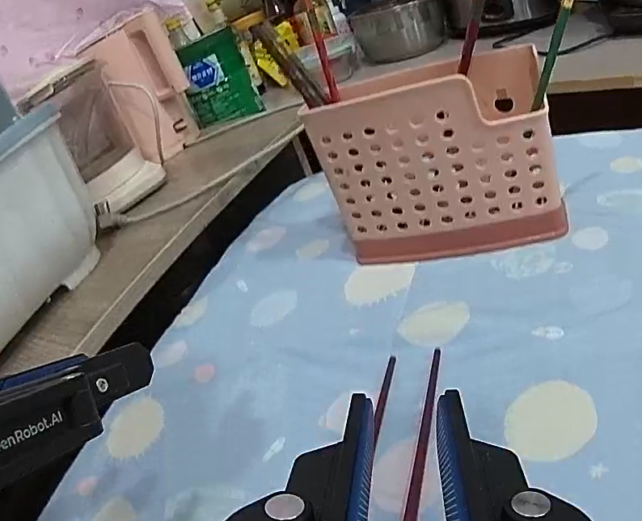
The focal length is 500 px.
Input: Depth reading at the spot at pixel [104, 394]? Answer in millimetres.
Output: Roughly 170 mm
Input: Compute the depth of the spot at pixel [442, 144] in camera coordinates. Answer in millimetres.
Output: Roughly 352 mm
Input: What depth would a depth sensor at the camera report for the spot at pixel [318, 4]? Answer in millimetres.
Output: Roughly 1075 mm
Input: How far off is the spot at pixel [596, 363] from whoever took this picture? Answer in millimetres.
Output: Roughly 258 mm
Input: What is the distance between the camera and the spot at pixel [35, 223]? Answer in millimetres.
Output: Roughly 445 mm
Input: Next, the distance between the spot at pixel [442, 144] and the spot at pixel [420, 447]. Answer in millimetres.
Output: Roughly 213 mm
